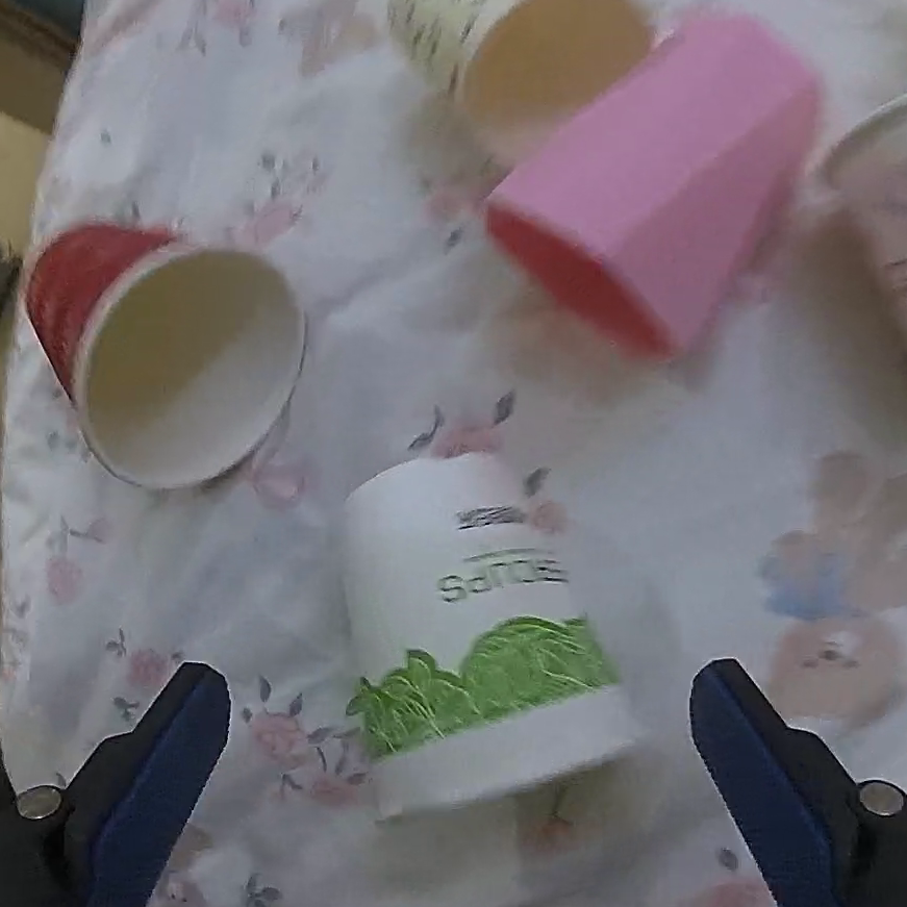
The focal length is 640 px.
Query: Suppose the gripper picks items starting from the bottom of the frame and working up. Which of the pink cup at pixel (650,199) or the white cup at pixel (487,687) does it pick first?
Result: the white cup
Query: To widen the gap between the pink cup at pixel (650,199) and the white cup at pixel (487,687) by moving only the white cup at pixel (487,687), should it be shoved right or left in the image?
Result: left
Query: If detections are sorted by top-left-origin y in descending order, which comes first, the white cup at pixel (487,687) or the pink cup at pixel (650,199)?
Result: the white cup
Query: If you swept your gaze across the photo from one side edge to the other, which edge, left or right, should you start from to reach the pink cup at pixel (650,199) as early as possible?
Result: right
